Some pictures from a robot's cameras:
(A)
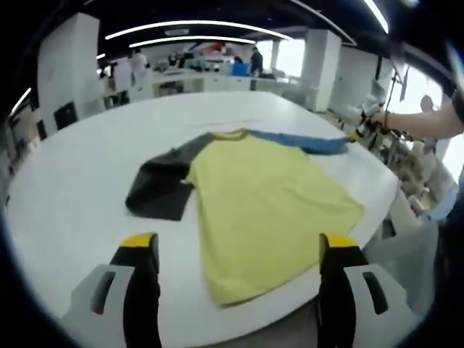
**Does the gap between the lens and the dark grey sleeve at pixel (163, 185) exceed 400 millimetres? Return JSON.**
{"value": false}

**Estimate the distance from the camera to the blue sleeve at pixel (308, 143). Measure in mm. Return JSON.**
{"value_mm": 491}

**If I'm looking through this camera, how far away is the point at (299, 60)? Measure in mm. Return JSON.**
{"value_mm": 3631}

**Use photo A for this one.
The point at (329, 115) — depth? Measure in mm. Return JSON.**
{"value_mm": 3581}

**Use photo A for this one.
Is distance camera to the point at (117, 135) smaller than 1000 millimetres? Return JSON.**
{"value": true}

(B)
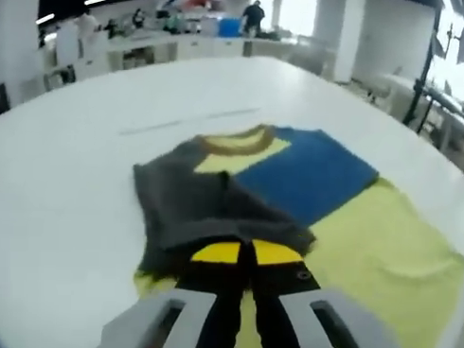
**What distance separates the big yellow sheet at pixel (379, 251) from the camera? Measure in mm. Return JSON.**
{"value_mm": 169}

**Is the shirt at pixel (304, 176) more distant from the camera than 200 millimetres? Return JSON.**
{"value": true}

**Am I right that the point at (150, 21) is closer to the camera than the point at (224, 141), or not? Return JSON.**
{"value": false}

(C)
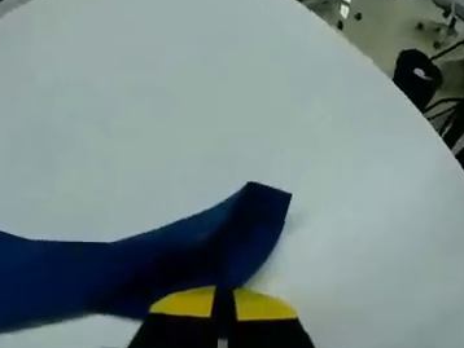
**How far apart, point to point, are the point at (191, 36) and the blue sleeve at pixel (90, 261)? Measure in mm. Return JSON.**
{"value_mm": 245}

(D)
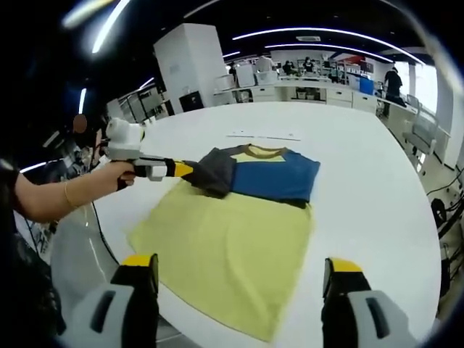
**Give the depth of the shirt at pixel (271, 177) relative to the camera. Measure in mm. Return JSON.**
{"value_mm": 340}

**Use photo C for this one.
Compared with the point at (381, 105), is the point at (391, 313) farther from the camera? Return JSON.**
{"value": false}

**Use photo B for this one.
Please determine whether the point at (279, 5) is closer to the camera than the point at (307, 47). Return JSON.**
{"value": false}

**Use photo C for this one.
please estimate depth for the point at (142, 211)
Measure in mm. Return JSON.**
{"value_mm": 160}

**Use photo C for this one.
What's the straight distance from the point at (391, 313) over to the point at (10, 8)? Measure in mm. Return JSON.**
{"value_mm": 2351}

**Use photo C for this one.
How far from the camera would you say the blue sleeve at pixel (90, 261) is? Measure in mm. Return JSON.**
{"value_mm": 137}

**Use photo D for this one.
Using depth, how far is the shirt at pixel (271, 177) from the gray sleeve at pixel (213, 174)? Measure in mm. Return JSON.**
{"value_mm": 133}

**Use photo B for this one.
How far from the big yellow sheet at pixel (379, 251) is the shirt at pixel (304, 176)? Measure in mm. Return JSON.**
{"value_mm": 140}

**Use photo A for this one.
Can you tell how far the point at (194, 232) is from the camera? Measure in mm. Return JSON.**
{"value_mm": 226}

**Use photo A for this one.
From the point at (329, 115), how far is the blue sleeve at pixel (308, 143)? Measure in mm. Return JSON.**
{"value_mm": 4167}

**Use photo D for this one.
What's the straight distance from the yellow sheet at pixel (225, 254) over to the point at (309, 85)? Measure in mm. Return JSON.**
{"value_mm": 2339}

